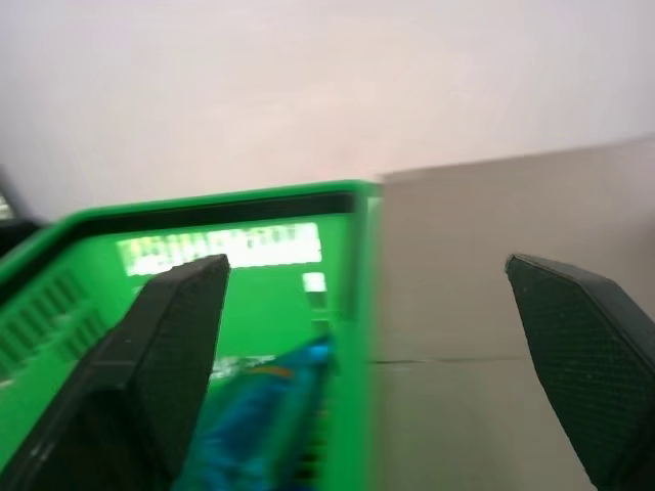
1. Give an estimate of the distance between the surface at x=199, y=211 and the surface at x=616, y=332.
That's roughly 299 millimetres.
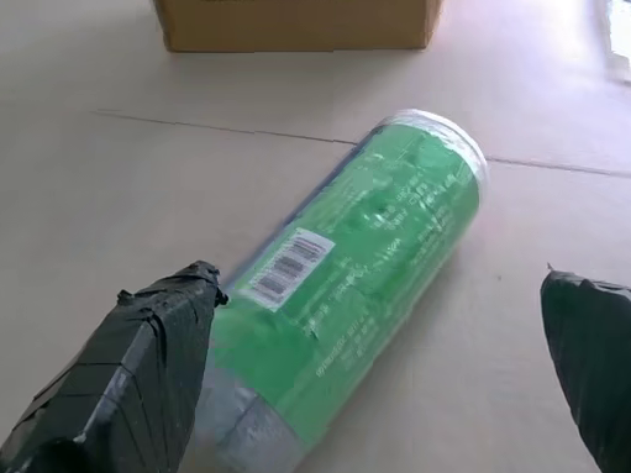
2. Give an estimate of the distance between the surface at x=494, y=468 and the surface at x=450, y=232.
That's roughly 80 millimetres.
